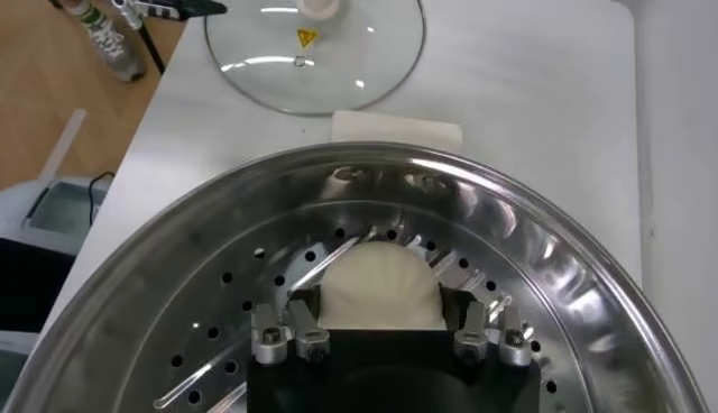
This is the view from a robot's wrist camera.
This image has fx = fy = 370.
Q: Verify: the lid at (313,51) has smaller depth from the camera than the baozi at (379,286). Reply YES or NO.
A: NO
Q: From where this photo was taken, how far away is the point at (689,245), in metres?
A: 0.367 m
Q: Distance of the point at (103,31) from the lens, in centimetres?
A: 119.5 cm
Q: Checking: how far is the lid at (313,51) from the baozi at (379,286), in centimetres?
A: 34.5 cm
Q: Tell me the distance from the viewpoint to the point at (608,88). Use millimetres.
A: 491 mm
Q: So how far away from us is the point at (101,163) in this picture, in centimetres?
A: 118.7 cm
